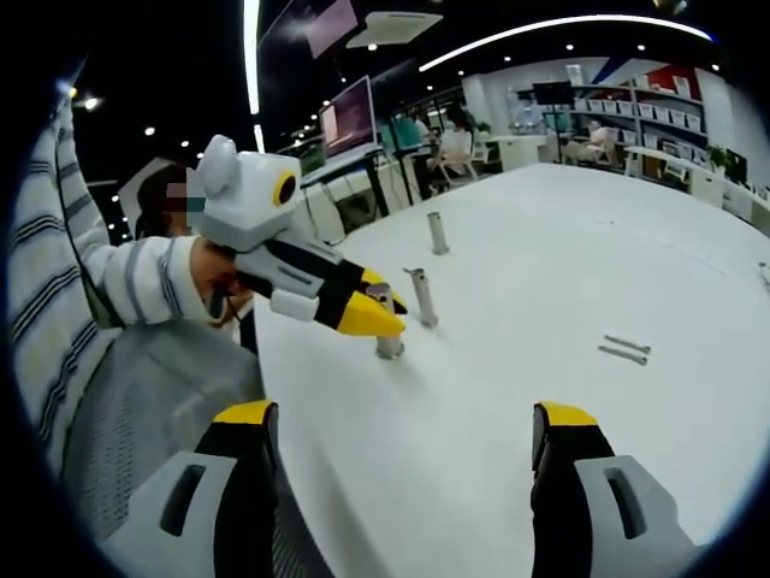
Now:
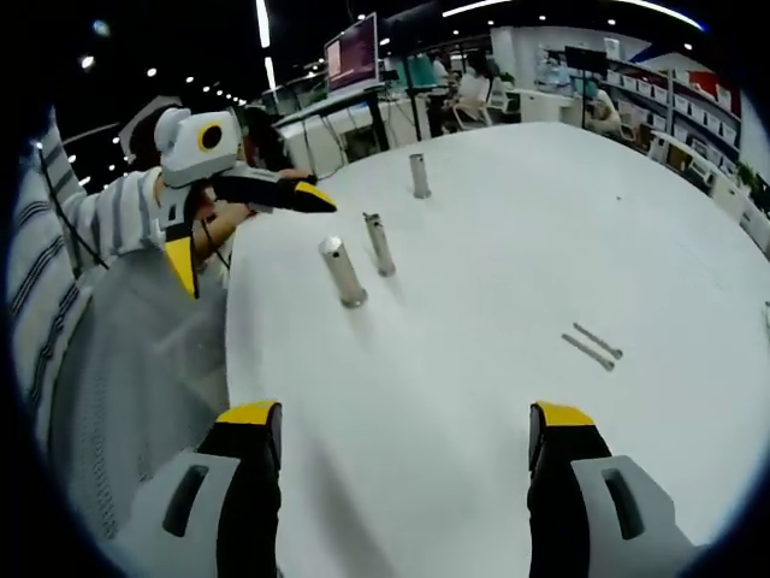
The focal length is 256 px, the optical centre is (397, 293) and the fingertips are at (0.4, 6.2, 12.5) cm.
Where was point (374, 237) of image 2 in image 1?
[419, 291]
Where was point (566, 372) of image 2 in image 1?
[608, 375]
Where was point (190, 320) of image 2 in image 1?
[213, 386]
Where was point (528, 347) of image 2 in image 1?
[571, 363]
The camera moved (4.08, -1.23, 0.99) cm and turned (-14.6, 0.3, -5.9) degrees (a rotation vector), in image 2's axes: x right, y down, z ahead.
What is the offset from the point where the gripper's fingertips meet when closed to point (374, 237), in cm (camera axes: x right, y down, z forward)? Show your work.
Match in image 1: (419, 291)
Lens distortion: small
With the camera's turn undone = (419, 291) rotated by (14.6, -0.3, 5.9) degrees = (422, 227)
Shift in x = 422 − 374 = 48 px
Pixels from centre = 422 − 397 = 25 px
Depth = (focal length × move right − pixels from centre × move ahead) / shift = (256 × 4.08 − 25 × 0.99) / 48 = (1044.48 − 24.75) / 48 = 1019.73 / 48 = 21.2 cm
Right of the camera = (x − centre x) × depth / focal length = (374 − 397) × 21.2 / 256 = -1.9 cm
Down from the camera = (y − centre y) × depth / focal length = (237 − 293) × 21.2 / 256 = -4.6 cm
Offset = (right, down, depth) − fingertips = (-1.9, -4.6, 21.2) − (0.4, 6.2, 12.5) = (-2.3, -10.8, 8.7) cm
Would closing now pinch that exact spot? no
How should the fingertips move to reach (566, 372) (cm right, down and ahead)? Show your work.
Match in image 1: (608, 375)
Lens distortion: too large to triangulate
Depth by eye ≈ 14.7 cm
Right of the camera ≈ 12.1 cm
Down from the camera ≈ 5.6 cm
Offset = (right, down, depth) − fingertips = (12.1, 5.6, 14.7) − (0.4, 6.2, 12.5) = (11.7, -0.6, 2.2) cm
Would closing now pinch that exact spot? no
